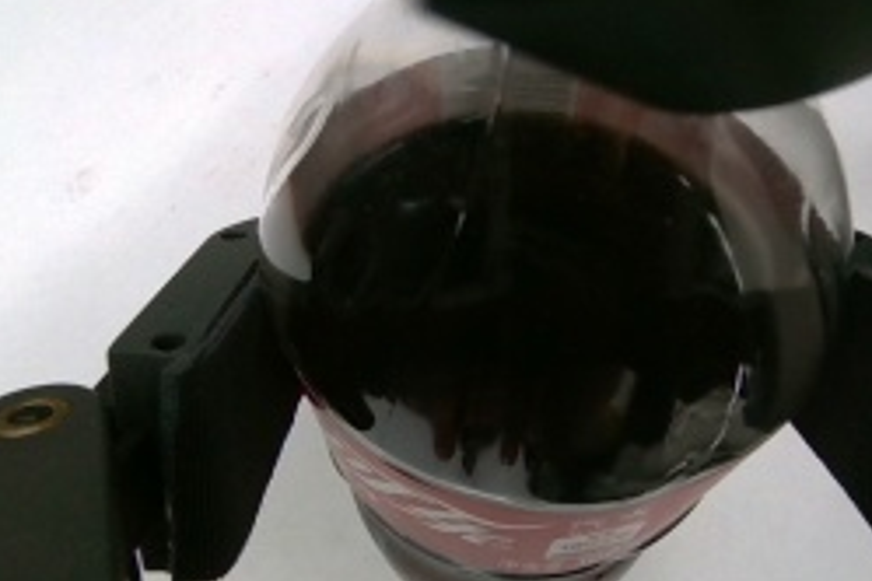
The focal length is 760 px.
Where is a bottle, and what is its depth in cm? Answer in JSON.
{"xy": [555, 250], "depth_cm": 7.0}
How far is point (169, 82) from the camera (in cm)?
27.6
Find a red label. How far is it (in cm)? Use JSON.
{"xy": [488, 533], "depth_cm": 8.7}
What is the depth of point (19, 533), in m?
0.054
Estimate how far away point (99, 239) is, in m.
0.240
